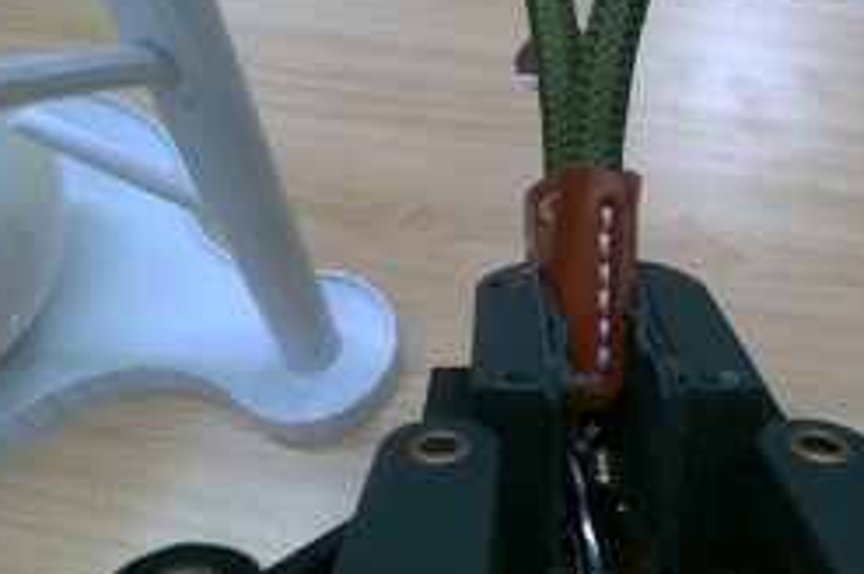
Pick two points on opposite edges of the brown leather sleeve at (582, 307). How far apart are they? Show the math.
Physical size ≈ 3.0 cm
Endpoints: (582, 166), (582, 407)
Size in pixels = 407 - 166 = 241 px
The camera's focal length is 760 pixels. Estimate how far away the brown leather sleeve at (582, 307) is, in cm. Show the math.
Distance from the camera = focal length * physical size / size in pixels = 760 * 3.0 / 241 = 9.5 cm
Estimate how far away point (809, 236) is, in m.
0.292
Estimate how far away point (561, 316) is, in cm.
9.6
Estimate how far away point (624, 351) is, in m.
0.095
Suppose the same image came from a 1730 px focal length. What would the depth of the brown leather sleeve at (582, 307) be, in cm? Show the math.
Distance from the camera = focal length * physical size / size in pixels = 1730 * 3.0 / 241 = 21.5 cm
